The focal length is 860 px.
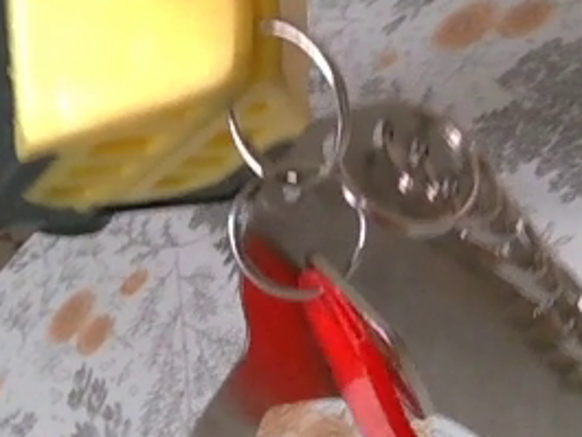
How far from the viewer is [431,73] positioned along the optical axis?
47.9 cm

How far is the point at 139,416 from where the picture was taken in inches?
17.67

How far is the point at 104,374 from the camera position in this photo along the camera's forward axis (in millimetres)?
493

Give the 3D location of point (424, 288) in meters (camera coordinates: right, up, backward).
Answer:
(0.021, -0.011, -0.132)

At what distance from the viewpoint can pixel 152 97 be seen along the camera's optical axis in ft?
0.38

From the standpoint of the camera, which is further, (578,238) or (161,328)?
(161,328)

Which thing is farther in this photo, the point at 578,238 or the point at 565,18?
the point at 565,18

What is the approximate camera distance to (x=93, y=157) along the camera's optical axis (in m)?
0.13

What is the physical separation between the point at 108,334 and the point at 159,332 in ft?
0.15

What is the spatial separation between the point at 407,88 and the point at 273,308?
14.87 inches

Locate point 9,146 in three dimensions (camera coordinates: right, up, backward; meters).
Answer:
(-0.042, 0.011, -0.130)

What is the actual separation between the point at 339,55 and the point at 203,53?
1.486ft

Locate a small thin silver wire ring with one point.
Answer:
(341, 93)

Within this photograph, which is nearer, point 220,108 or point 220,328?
point 220,108

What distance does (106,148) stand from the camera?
5.03 inches

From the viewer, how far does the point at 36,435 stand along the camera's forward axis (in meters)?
0.50

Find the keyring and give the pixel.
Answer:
(367, 381)

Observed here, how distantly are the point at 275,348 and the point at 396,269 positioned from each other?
2.2cm

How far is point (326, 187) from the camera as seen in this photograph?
0.13 metres
